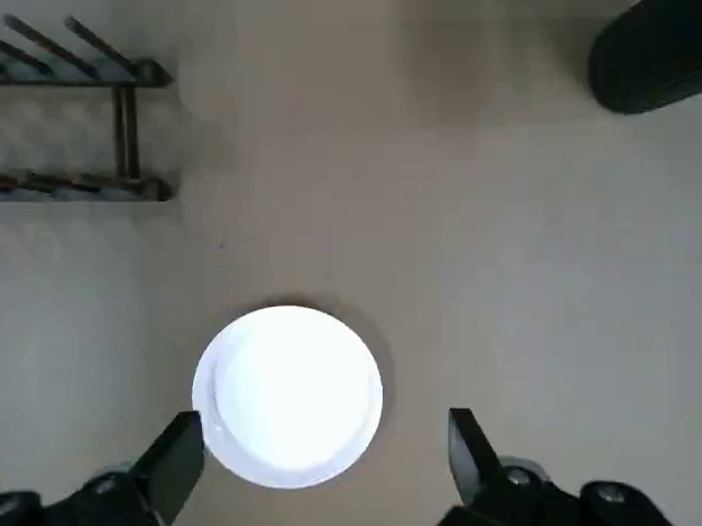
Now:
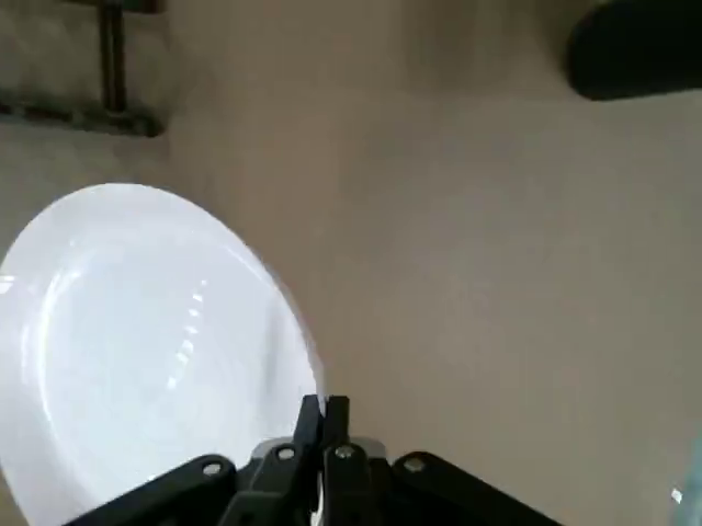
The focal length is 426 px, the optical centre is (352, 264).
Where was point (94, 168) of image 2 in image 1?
[110, 237]
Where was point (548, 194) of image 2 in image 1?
[594, 221]
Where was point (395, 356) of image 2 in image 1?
[440, 421]
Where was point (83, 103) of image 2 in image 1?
[98, 173]
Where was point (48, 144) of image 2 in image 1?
[67, 217]
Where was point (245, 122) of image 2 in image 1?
[255, 177]
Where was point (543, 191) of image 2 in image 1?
[587, 218]
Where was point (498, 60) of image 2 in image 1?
[514, 87]
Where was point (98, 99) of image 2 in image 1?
[112, 168]
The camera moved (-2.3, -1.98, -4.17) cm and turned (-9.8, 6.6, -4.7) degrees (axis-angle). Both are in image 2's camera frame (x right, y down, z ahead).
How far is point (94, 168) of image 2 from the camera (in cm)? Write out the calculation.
Same point in image 1: (110, 237)
Lens distortion: small
With the camera's turn undone = (110, 237) rotated by (9.8, -6.6, 4.7) degrees = (38, 133)
Parallax in x = 38 - 94 = -56 px
Pixels from centre = 38 - 352 = -314 px
Depth = (focal length * move right - pixels from centre * move ahead) / parallax = (426 * (-2.3) - (-314) * (-4.17)) / (-56) = (-979.8 - 1309.38) / (-56) = -2289.18 / (-56) = 40.9 cm
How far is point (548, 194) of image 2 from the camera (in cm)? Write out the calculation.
Same point in image 1: (594, 221)
Lens distortion: small
With the camera's turn undone = (594, 221) rotated by (9.8, -6.6, 4.7) degrees = (544, 168)
Parallax in y = 168 - 194 = -26 px
Pixels from centre = 168 - 264 = -96 px
Depth = (focal length * move down - pixels from centre * move ahead) / parallax = (426 * (-1.98) - (-96) * (-4.17)) / (-26) = (-843.48 - 400.32) / (-26) = -1243.8 / (-26) = 47.8 cm
